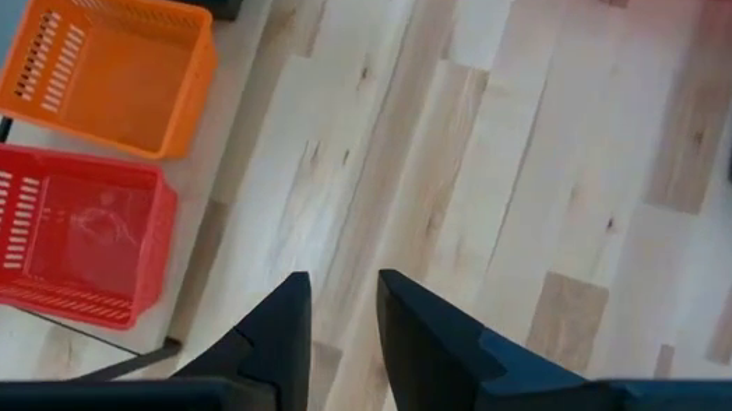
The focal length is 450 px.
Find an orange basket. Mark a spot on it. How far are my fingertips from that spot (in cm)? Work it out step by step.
Where the fingertips would meet: at (342, 292), depth ≈ 11.0 cm
Orange basket: at (111, 62), depth ≈ 39.5 cm
Ahead = object depth − fingertip depth = 39.5 − 11.0 = 28.5 cm
Right of the fingertips ≈ -17.6 cm
Down from the fingertips ≈ -15.1 cm
Straight-line distance = √(ahead² + right² + down²) = √(28.5² + (-17.6)² + (-15.1)²) = 36.7 cm
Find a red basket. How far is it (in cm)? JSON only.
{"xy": [64, 238], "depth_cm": 38.5}
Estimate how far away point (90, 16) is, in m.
0.377
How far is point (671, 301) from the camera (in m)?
0.336
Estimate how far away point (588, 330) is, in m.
0.344
